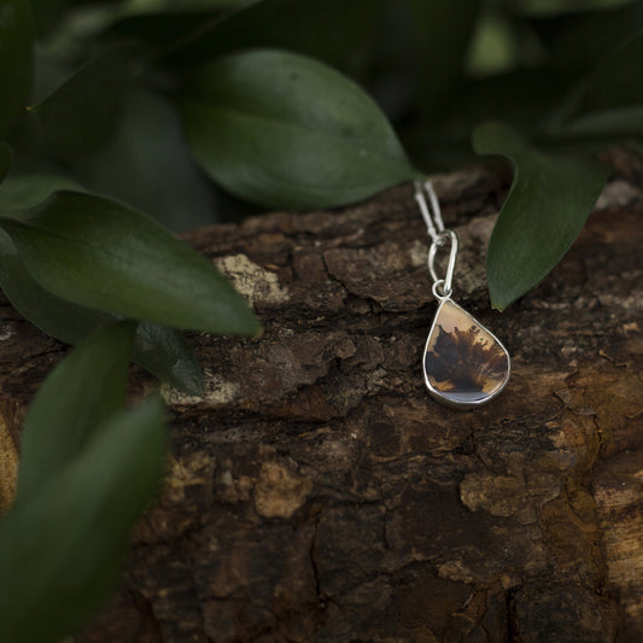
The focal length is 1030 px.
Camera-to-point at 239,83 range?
approximately 20.6 centimetres

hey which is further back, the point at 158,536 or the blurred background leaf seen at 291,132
the blurred background leaf seen at 291,132

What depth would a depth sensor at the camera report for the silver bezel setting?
approximately 17.5 centimetres

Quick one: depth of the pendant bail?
approximately 18.8 centimetres

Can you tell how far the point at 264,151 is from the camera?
approximately 20.3 centimetres

